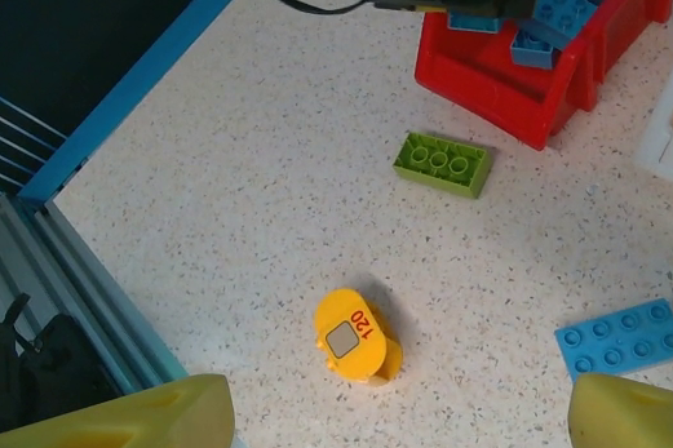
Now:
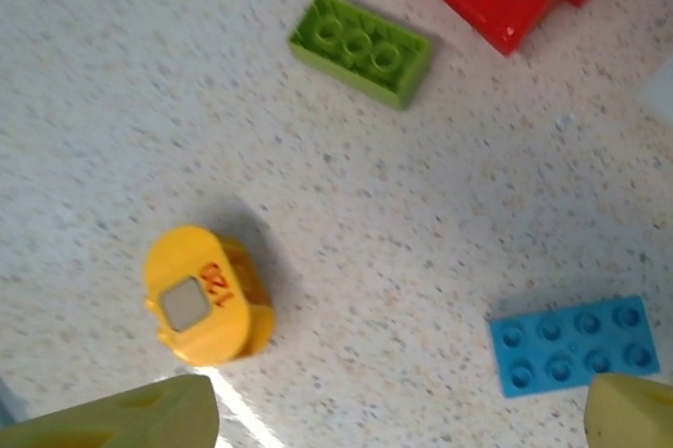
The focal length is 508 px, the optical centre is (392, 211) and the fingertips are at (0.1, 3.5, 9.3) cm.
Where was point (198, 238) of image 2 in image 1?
[347, 295]
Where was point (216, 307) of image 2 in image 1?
[363, 338]
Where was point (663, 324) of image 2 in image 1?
out of view
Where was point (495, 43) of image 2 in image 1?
[530, 144]
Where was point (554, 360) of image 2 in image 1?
[607, 352]
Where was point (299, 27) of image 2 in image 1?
[399, 156]
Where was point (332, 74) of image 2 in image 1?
[424, 182]
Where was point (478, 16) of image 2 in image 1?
[515, 129]
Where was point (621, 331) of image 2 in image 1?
[657, 324]
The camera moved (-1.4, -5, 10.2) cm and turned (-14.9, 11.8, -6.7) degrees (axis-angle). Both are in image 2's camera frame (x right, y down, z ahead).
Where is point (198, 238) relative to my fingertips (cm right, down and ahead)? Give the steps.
In image 1: (347, 295)
Lens distortion: small
With the camera's turn undone = (347, 295) rotated by (14.9, -11.8, 6.7) degrees = (236, 150)
Parallax in y = 150 - 238 = -88 px
Pixels from centre = 150 - 211 = -61 px
Depth = (focal length × move down - pixels from centre × move ahead) / parallax = (508 × (-5) - (-61) × 10.2) / (-88) = (-2540 - (-622.2)) / (-88) = -1917.8 / (-88) = 21.8 cm
Right of the camera = (x - centre x) × depth / focal length = (198 - 392) × 21.8 / 508 = -8.3 cm
Down from the camera = (y - centre y) × depth / focal length = (238 - 211) × 21.8 / 508 = 1.2 cm
From the fingertips = (right, down, depth) - fingertips = (-8.3, 1.2, 21.8) - (0.1, 3.5, 9.3) = (-8.4, -2.3, 12.5) cm
Between the fingers? no
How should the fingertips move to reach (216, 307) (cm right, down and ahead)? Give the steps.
In image 1: (363, 338)
Lens distortion: small
With the camera's turn undone = (363, 338) rotated by (14.9, -11.8, 6.7) degrees = (250, 195)
Parallax in y = 195 - 307 = -112 px
Pixels from centre = 195 - 211 = -16 px
Depth = (focal length × move down - pixels from centre × move ahead) / parallax = (508 × (-5) - (-16) × 10.2) / (-112) = (-2540 - (-163.2)) / (-112) = -2376.8 / (-112) = 21.2 cm
Right of the camera = (x - centre x) × depth / focal length = (216 - 392) × 21.2 / 508 = -7.3 cm
Down from the camera = (y - centre y) × depth / focal length = (307 - 211) × 21.2 / 508 = 4.0 cm
From the fingertips = (right, down, depth) - fingertips = (-7.3, 4.0, 21.2) - (0.1, 3.5, 9.3) = (-7.4, 0.5, 11.9) cm
Between the fingers? no
